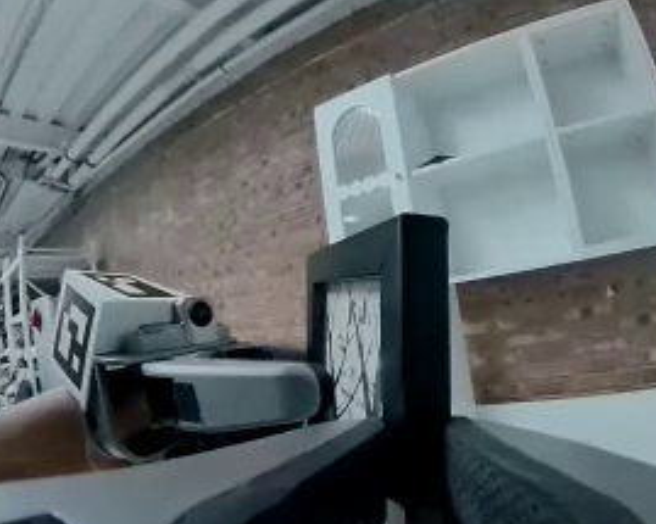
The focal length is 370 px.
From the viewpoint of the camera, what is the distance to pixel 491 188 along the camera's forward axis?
110.2 cm

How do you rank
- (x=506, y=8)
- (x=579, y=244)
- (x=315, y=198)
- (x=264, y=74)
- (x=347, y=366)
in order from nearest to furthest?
(x=347, y=366)
(x=579, y=244)
(x=506, y=8)
(x=315, y=198)
(x=264, y=74)

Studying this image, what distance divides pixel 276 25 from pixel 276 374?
6.320 feet

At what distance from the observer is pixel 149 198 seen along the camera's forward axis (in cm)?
259.0

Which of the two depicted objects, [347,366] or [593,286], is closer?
[347,366]

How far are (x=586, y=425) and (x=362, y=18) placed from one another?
186.3 centimetres

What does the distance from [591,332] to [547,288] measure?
0.205 m

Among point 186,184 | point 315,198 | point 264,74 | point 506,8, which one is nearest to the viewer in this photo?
point 506,8

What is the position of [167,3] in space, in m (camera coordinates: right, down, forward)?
(-0.855, -1.241, 1.594)

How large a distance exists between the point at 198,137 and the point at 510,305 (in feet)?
6.663

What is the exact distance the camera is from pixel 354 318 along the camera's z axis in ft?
0.437

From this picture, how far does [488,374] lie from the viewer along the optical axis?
1.176 m

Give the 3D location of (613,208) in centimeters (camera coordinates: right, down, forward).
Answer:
(82.5, -15.5, 86.0)

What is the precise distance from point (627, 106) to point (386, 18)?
3.621 ft

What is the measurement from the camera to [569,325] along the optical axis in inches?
39.78

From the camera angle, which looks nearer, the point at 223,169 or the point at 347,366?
the point at 347,366

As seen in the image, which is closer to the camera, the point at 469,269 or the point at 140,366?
the point at 140,366

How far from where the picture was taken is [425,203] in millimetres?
1078

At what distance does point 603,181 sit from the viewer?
0.876 metres

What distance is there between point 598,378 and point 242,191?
1817mm

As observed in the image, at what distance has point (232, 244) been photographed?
200.1cm

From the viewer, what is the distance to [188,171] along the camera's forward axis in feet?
7.515

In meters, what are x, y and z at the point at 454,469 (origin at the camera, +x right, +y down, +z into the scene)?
(0.034, 0.061, 0.096)
